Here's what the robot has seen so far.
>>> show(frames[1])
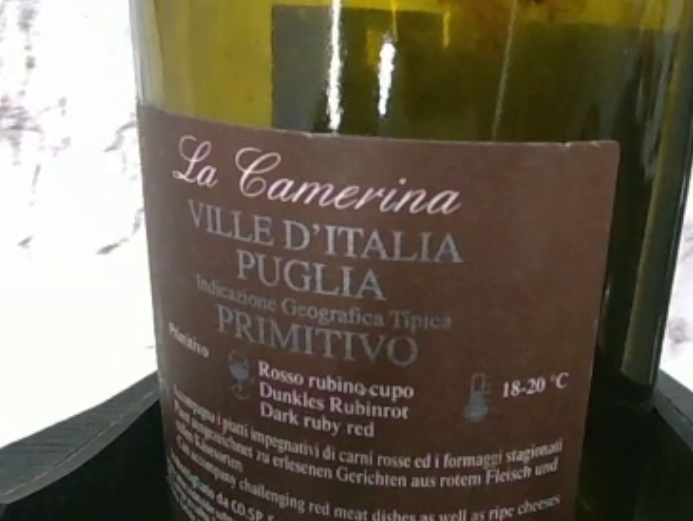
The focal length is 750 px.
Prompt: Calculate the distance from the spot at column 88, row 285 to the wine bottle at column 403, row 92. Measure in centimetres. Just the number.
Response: 25.6

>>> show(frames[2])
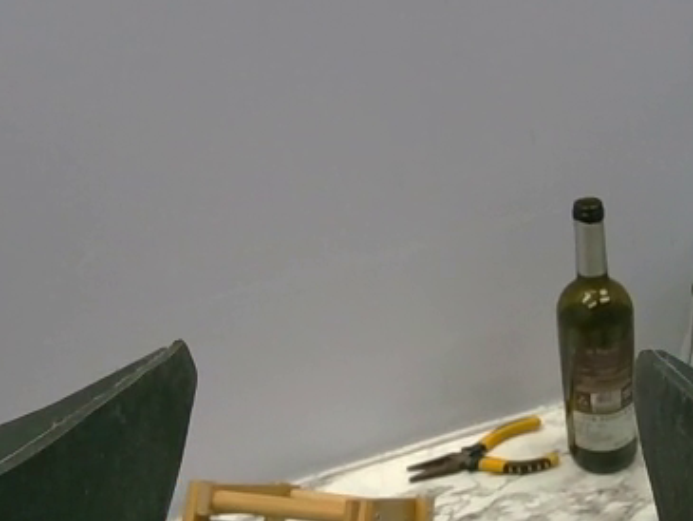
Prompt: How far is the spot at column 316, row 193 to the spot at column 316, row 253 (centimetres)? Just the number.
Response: 6.3

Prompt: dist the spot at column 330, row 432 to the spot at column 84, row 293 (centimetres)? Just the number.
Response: 29.8

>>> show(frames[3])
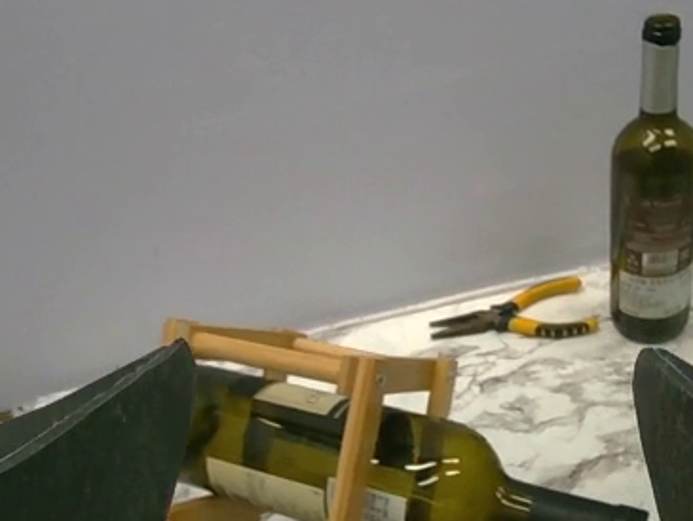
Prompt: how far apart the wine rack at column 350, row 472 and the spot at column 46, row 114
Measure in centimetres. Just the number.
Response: 43.3

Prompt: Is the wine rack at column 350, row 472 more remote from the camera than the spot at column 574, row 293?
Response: no

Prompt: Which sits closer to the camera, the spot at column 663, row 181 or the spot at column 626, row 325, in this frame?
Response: spot at column 663, row 181

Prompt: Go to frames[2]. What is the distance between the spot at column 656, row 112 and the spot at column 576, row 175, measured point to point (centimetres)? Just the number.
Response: 10.8

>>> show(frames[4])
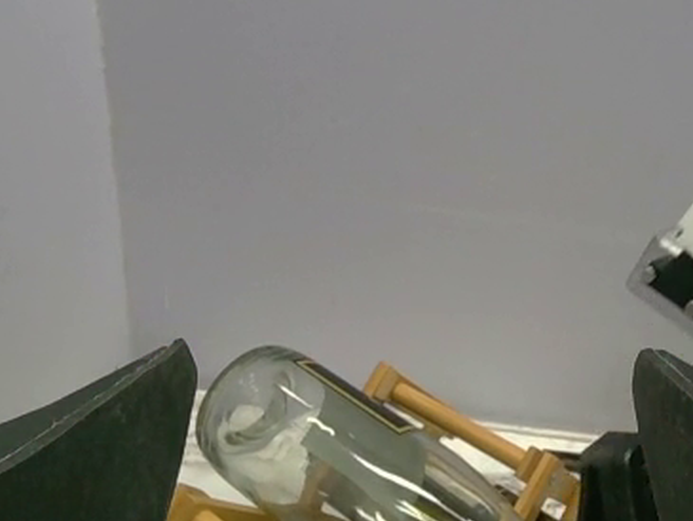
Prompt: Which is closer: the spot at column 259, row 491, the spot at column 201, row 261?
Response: spot at column 259, row 491

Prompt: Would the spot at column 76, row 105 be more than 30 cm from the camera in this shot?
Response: yes

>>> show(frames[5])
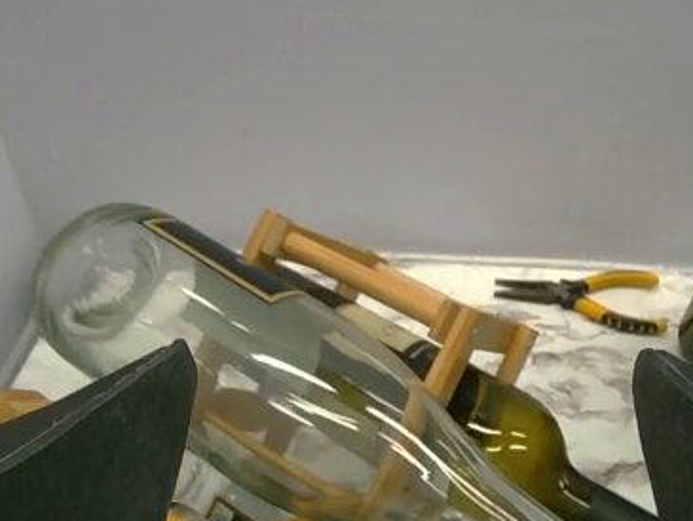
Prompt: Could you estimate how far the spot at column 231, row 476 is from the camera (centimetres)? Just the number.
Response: 30.8

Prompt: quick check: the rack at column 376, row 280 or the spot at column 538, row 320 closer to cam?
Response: rack at column 376, row 280

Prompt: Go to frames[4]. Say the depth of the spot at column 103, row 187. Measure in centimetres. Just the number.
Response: 73.6

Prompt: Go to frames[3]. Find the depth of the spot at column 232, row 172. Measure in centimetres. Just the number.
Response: 68.8

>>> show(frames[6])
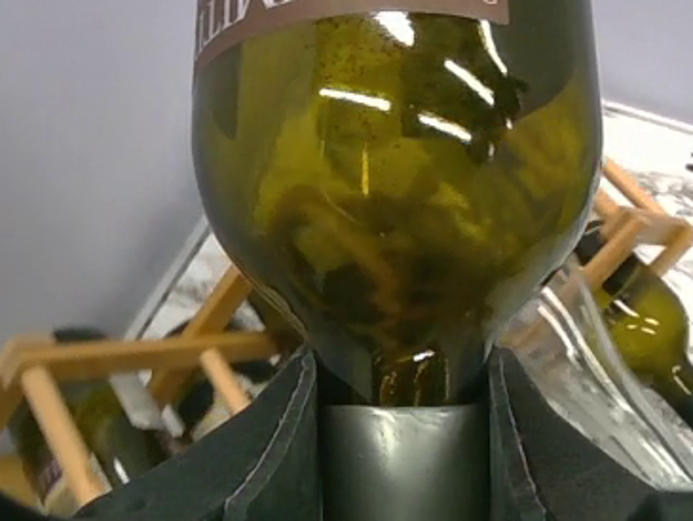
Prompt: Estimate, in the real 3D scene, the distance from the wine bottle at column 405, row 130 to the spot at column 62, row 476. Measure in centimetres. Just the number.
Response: 36.4

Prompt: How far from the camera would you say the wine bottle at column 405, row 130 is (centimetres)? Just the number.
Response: 10.5

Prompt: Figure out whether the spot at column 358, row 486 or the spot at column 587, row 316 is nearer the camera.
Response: spot at column 358, row 486

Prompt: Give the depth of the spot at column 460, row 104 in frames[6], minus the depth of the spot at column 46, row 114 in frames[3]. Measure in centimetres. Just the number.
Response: -53.6

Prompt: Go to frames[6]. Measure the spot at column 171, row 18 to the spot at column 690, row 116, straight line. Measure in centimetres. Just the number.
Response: 51.5

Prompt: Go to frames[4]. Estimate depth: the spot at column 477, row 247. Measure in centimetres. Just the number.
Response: 72.9

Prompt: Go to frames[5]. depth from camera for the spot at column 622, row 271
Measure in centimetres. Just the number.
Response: 70.5

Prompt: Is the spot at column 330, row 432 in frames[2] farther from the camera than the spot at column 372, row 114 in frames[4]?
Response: yes

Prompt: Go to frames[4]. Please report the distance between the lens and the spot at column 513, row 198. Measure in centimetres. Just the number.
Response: 70.0

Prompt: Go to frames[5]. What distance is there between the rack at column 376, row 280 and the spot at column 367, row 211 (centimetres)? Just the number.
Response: 37.6

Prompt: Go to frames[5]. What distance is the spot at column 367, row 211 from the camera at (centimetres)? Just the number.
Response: 73.5

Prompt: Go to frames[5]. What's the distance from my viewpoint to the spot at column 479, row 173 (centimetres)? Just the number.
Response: 69.5

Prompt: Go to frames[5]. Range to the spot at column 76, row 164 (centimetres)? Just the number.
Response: 73.0

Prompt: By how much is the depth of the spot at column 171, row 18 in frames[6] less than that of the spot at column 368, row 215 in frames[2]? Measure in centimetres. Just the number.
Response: 11.8

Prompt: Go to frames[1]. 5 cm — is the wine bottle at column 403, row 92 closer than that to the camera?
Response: no

